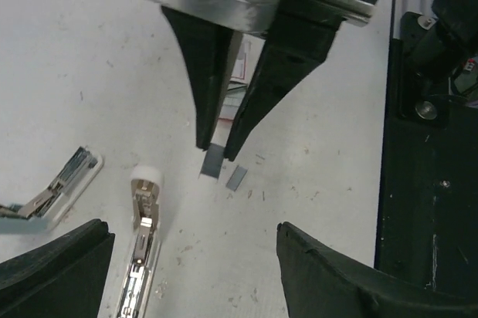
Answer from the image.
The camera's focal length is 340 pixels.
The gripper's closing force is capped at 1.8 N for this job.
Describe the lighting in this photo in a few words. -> dim and muted
For alignment with the metal rail @ (140,255), is a rightward move of the end effector required? Answer yes or no. -> No.
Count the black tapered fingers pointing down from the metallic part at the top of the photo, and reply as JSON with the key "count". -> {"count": 2}
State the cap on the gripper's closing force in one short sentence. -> The closing force is capped at 1.8 N.
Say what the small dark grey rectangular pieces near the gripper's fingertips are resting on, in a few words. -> a pale, speckled surface
